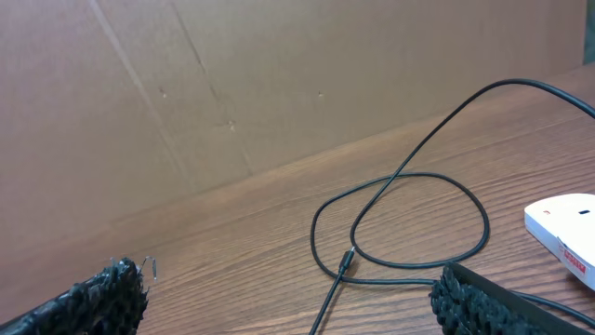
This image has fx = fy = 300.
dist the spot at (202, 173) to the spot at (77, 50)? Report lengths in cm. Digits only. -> 33.4
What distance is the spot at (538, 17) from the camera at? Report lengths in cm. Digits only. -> 52.8
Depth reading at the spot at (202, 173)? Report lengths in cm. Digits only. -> 67.5
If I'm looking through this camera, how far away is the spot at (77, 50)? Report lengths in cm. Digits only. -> 57.6
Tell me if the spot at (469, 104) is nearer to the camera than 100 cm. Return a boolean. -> true
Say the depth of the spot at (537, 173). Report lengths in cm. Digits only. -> 36.1
